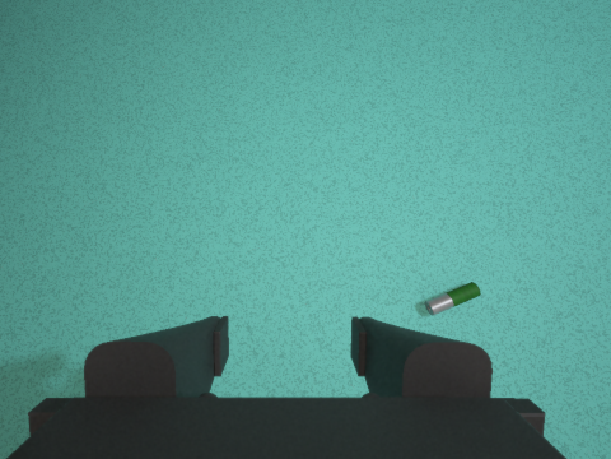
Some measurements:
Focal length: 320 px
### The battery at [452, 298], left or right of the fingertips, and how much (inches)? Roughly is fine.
right 6 in

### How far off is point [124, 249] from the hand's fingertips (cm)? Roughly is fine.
approximately 28 cm

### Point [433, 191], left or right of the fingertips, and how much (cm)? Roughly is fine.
right 15 cm

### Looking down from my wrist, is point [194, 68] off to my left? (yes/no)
yes

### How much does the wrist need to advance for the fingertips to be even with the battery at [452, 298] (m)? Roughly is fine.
approximately 0.17 m

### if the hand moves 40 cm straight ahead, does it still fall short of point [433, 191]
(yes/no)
no

